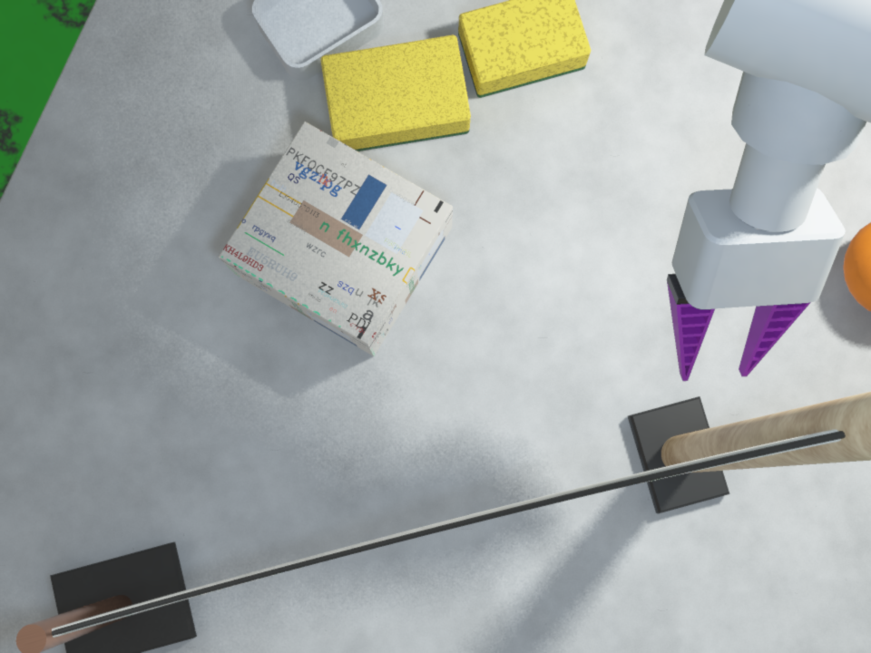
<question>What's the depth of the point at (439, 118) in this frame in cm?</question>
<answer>The camera is separated from the point at (439, 118) by 87.7 cm.</answer>
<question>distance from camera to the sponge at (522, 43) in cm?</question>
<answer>The z-distance from the camera to the sponge at (522, 43) is 88.8 cm.</answer>
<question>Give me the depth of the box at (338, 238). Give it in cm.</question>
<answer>The distance between the lens and the box at (338, 238) is 83.0 cm.</answer>
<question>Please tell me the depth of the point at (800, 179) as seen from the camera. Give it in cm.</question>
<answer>From the lens, the point at (800, 179) is about 57.0 cm away.</answer>
